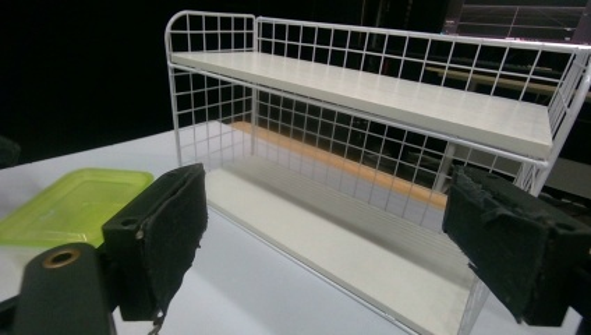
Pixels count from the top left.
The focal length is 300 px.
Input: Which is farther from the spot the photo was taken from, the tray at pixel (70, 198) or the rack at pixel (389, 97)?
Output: the tray
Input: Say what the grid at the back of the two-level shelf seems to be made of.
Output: Coated metal wire
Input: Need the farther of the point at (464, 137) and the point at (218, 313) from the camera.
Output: the point at (218, 313)
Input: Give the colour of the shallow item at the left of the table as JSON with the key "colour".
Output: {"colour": "green"}
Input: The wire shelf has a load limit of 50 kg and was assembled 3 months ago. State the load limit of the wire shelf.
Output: The wire shelf's load limit is 50 kg.
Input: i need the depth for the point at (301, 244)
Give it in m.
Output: 0.359 metres
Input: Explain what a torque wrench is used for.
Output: A torque wrench is used to tighten nuts and bolts to a specific torque.
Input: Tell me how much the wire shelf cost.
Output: Can't tell from the photo
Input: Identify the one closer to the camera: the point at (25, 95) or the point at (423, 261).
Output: the point at (423, 261)
